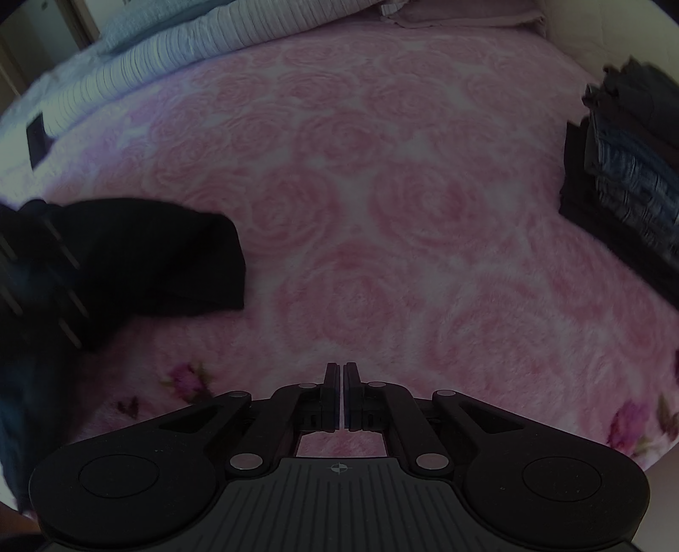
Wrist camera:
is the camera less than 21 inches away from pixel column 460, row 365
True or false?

True

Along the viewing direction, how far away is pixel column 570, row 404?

9.2 inches

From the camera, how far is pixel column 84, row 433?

9.6 inches

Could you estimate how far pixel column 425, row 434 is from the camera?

2.6 inches

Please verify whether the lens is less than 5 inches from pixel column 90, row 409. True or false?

False

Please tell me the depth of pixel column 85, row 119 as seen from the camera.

20.0 inches

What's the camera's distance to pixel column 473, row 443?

2.4 inches

